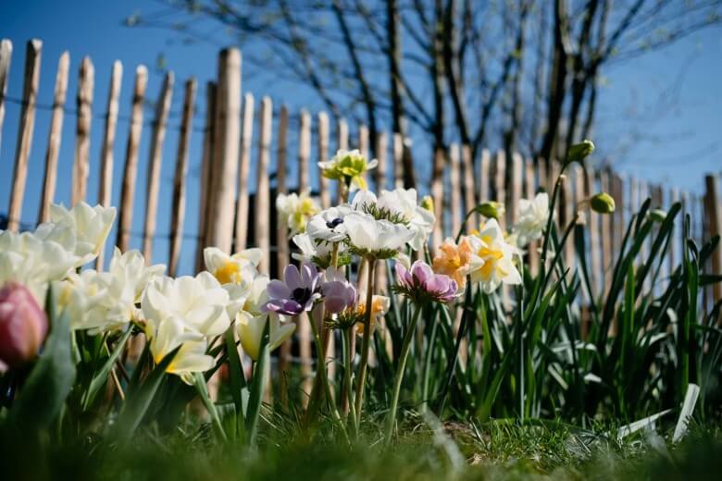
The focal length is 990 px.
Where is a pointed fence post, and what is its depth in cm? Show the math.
Position in the image: (108, 145)
Endpoints: (99, 269), (116, 60)
Span in the image = √((116 - 99)² + (269 - 60)²) = 210 px
Real span ≈ 55.5 cm
Depth = focal length × real span / span in the image = 990 × 55.5 / 210 = 261.6 cm
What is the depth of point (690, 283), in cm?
177.7
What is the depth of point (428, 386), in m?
1.793
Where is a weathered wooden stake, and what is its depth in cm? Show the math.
Position in the image: (180, 177)
Endpoints: (171, 275), (192, 77)
Span in the image = √((192 - 171)² + (275 - 77)²) = 199 px
Real span ≈ 54.7 cm
Depth = focal length × real span / span in the image = 990 × 54.7 / 199 = 272.1 cm
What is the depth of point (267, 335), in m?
1.287
